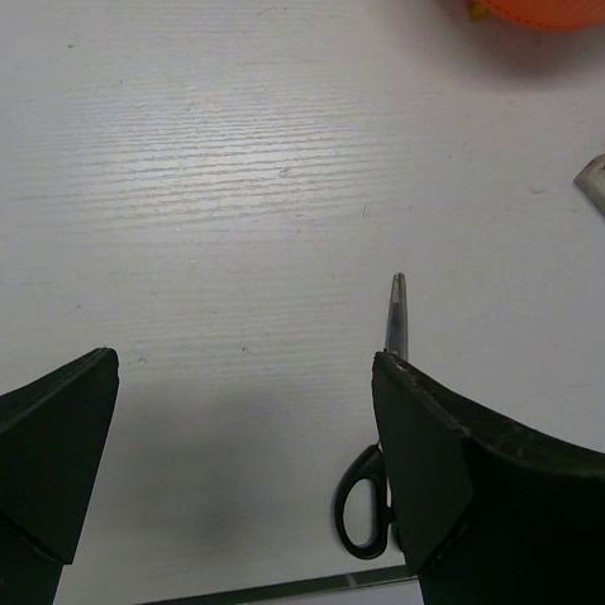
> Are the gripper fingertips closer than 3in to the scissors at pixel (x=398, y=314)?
no
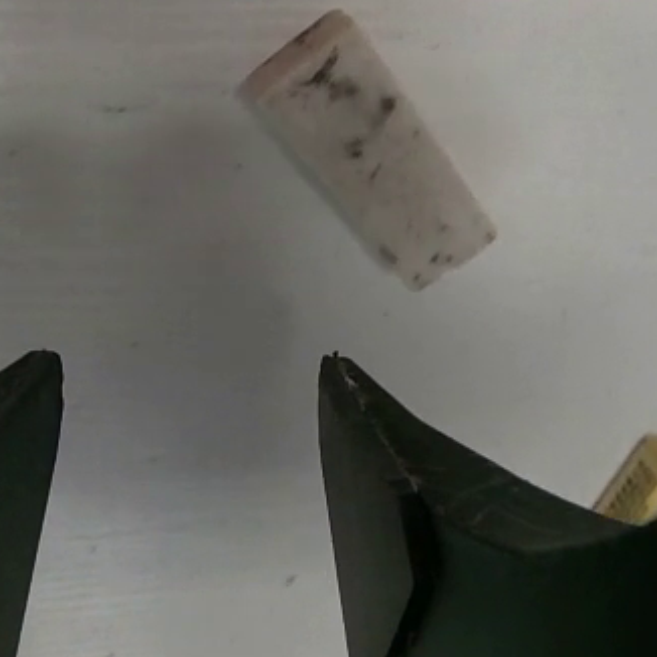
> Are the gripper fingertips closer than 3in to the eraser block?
yes
